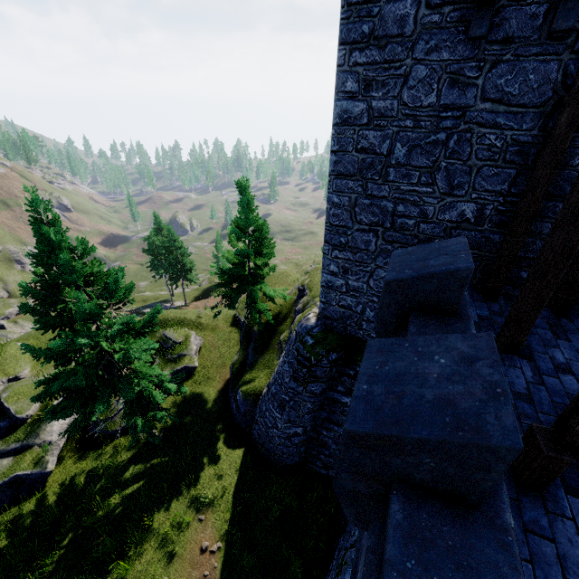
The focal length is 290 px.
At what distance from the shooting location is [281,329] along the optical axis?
1838cm

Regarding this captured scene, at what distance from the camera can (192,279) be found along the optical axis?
149 feet

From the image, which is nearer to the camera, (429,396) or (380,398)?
(429,396)

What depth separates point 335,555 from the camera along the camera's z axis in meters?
11.2

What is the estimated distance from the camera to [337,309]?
10.3 metres

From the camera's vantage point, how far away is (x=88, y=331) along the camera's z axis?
10453 mm

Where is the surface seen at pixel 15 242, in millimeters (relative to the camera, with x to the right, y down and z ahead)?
(-63454, -11013, 67125)

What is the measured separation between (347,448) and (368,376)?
0.74 meters

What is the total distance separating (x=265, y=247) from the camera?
672 inches

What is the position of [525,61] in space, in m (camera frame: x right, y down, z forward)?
(4.49, -4.35, 5.51)

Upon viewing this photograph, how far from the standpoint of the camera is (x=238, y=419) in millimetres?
15641

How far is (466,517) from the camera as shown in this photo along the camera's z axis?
2.49 metres

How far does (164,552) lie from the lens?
10.8 metres

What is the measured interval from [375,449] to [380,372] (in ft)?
2.53

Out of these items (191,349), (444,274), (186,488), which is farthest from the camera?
(191,349)

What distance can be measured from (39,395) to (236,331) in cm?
1400

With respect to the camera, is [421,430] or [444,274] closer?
[421,430]

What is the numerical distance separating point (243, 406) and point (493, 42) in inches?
633

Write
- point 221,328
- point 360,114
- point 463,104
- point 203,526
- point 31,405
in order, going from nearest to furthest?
1. point 463,104
2. point 360,114
3. point 203,526
4. point 31,405
5. point 221,328

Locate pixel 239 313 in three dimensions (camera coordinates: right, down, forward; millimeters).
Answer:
(-4303, 2055, 24812)

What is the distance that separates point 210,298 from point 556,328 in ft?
152

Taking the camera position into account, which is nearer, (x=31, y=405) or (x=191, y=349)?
(x=31, y=405)

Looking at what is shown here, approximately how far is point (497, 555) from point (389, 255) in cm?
708
